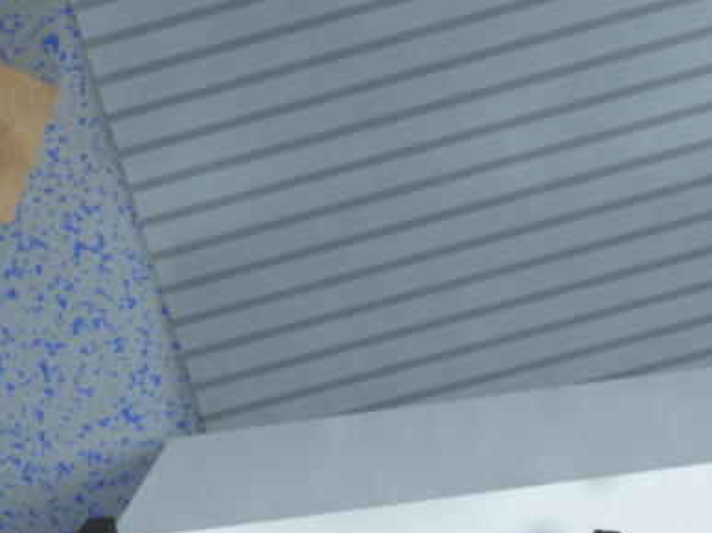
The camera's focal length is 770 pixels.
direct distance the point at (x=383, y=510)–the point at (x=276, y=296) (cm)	7
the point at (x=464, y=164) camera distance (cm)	19
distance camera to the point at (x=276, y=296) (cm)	19
